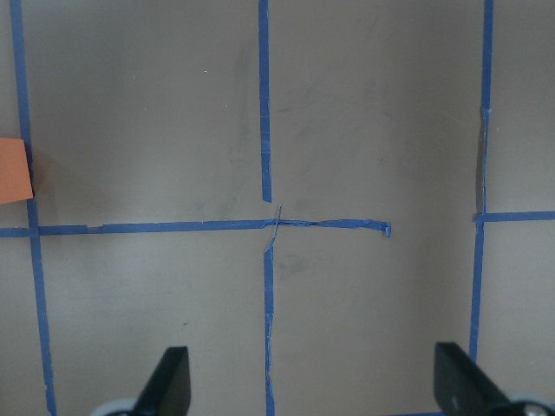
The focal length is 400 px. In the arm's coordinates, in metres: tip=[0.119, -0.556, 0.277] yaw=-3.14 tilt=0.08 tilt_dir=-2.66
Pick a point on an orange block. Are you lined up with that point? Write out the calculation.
Orange block: pixel (14, 169)
Going straight down, the gripper lands at: (274, 245)
Gap right in the picture: about -0.253 m
Gap up in the picture: about 0.086 m
Picture right, in the arm's axes = (cos(yaw), sin(yaw)) = (cos(-3.14), sin(-3.14)) = (-1.000, -0.002)
Picture up, in the arm's axes = (-sin(yaw), cos(yaw)) = (0.002, -1.000)
Move = gap right * picture right + gap up * picture up = -0.253 * (-1.000, -0.002) + 0.086 * (0.002, -1.000) = (0.253, -0.085) m
New position = tip + move = (0.119, -0.556) + (0.253, -0.085) = (0.372, -0.641) m
Distance to move = sqrt(0.253^2 + (-0.085)^2) = 0.267 m
Lined up (within 0.02 m)? 0.267 >= 0.02, so no
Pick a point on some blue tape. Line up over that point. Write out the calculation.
Blue tape: pixel (263, 95)
Going straight down, the gripper lands at: (274, 245)
Gap right in the picture: about -0.009 m
Gap up in the picture: about 0.159 m
Picture right, in the arm's axes = (cos(yaw), sin(yaw)) = (cos(-3.14), sin(-3.14)) = (-1.000, -0.002)
Picture up, in the arm's axes = (-sin(yaw), cos(yaw)) = (0.002, -1.000)
Move = gap right * picture right + gap up * picture up = -0.009 * (-1.000, -0.002) + 0.159 * (0.002, -1.000) = (0.009, -0.159) m
New position = tip + move = (0.119, -0.556) + (0.009, -0.159) = (0.128, -0.715) m
Distance to move = sqrt(0.009^2 + (-0.159)^2) = 0.159 m
Lined up to begin with (within 0.02 m)? 0.159 >= 0.02, so no
